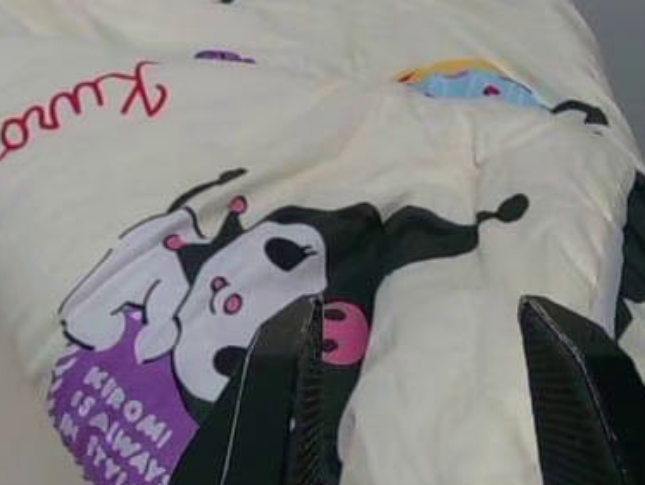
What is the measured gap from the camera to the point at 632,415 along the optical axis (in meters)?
0.079

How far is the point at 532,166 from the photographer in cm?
41.4

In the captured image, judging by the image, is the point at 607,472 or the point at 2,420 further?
the point at 2,420

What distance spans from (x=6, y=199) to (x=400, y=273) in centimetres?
23.6

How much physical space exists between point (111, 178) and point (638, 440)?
378 mm

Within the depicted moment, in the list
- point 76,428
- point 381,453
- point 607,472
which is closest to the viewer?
point 607,472

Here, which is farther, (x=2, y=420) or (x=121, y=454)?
(x=2, y=420)

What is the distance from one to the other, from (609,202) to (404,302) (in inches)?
5.49

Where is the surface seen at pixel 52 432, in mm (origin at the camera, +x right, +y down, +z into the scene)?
(-153, 108, 413)

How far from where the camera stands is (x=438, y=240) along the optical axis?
0.388 meters

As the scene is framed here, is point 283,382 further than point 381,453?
No

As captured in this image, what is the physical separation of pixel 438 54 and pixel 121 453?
17.27 inches

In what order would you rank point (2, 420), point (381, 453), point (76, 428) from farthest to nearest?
point (2, 420), point (76, 428), point (381, 453)

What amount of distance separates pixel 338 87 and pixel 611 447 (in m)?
0.427

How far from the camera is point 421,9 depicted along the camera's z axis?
67.3 centimetres

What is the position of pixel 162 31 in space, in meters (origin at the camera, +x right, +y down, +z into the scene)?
(-0.138, -0.183, 0.617)

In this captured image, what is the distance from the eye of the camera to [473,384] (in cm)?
30.9

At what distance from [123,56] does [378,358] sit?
11.18 inches

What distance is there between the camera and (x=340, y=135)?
44.5 cm

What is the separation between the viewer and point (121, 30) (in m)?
0.611

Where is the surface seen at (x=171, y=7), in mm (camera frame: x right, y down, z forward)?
(-136, -213, 643)

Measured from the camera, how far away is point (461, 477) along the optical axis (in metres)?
0.283

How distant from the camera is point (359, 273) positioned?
1.260 ft
